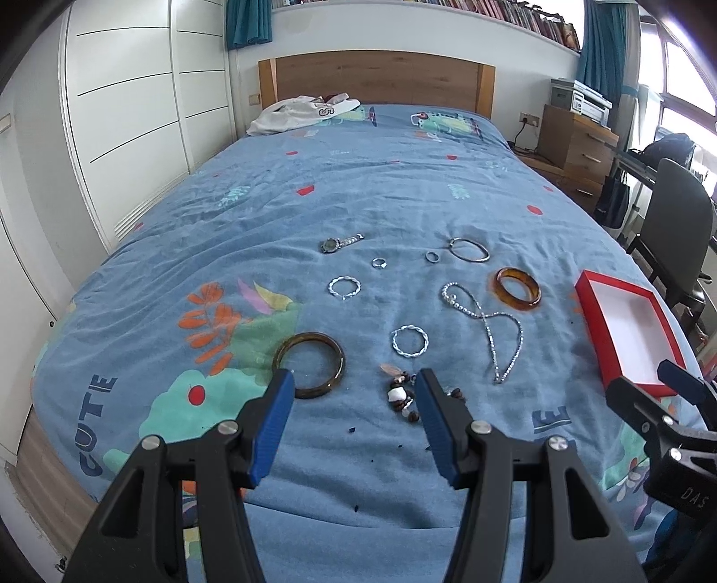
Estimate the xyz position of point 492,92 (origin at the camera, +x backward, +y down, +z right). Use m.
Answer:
(-1.262, -1.395, 0.917)

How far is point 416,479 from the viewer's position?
19.2cm

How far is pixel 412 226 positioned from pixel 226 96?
193.4 centimetres

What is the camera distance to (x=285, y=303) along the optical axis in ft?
1.094

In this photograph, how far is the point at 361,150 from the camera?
2.669 feet

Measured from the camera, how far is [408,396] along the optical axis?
0.829 feet

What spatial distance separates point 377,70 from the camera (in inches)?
50.61

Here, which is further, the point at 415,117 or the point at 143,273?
the point at 415,117

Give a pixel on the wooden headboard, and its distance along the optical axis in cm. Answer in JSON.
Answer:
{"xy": [376, 80], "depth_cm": 133.5}

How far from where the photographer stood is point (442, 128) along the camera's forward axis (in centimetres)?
114.6

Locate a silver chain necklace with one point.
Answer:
[485,321]

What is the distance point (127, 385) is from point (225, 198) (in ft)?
1.563

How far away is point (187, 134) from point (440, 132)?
1358mm

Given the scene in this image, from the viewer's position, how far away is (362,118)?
3.935 feet

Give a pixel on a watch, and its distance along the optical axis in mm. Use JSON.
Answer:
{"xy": [340, 243], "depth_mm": 413}

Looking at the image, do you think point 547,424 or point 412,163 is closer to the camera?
point 547,424

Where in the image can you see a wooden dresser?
(578, 143)

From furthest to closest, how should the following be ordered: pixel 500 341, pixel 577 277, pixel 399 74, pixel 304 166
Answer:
pixel 399 74 > pixel 304 166 > pixel 577 277 > pixel 500 341

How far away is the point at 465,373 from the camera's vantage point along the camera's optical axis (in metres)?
0.262

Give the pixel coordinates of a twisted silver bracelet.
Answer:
(409, 340)

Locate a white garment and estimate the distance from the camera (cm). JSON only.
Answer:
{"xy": [304, 114], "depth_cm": 118.6}

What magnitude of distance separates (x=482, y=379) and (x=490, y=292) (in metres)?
0.133

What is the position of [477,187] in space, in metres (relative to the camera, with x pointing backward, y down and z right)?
(-0.612, -0.294, 0.312)
